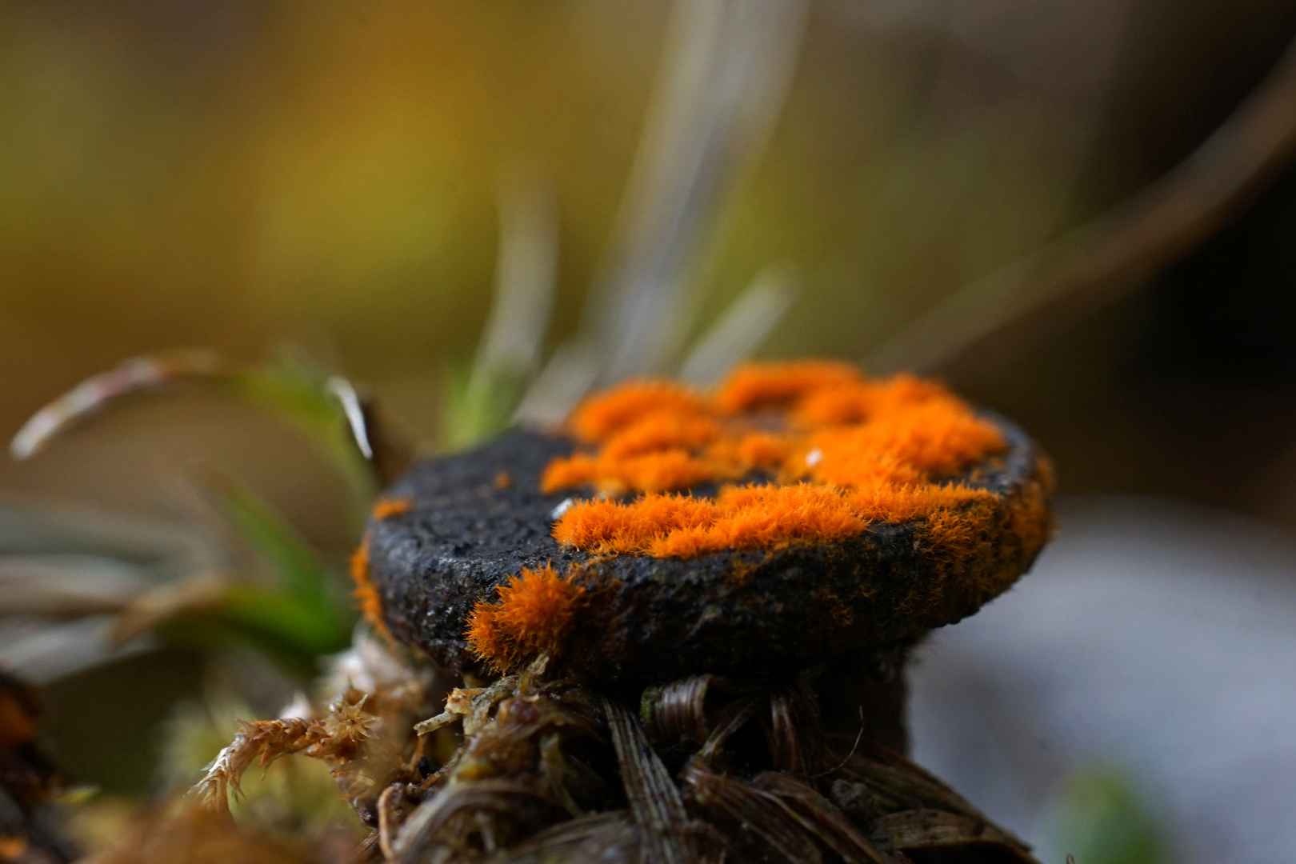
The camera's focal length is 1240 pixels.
> how long is the black fungal cap actually, not in the image
Measure in centimetres. Answer in JSON.
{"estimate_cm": 2.1}
